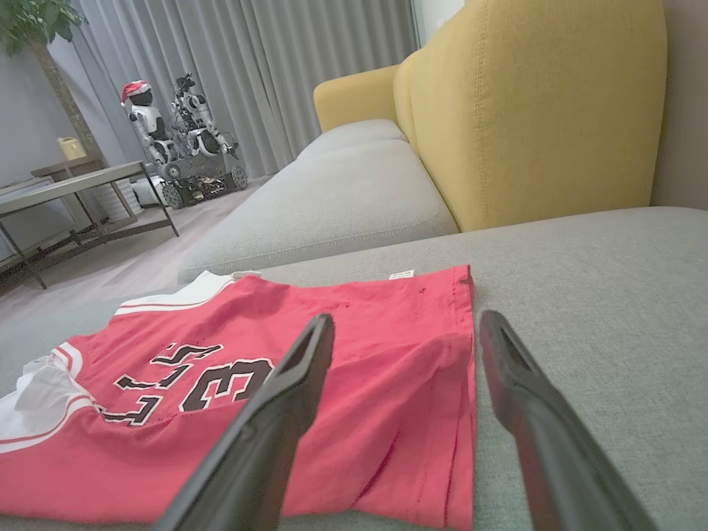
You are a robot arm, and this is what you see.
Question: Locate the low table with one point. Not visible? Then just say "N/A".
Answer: (68, 186)

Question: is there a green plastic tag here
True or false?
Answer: false

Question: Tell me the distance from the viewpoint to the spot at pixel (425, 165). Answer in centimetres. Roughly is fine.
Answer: approximately 114 centimeters

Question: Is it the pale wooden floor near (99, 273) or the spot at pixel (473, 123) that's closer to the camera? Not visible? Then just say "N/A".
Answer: the spot at pixel (473, 123)

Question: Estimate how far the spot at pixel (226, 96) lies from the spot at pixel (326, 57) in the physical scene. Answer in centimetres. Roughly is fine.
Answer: approximately 99 centimeters

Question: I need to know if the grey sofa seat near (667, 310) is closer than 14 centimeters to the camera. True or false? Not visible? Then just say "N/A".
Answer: false

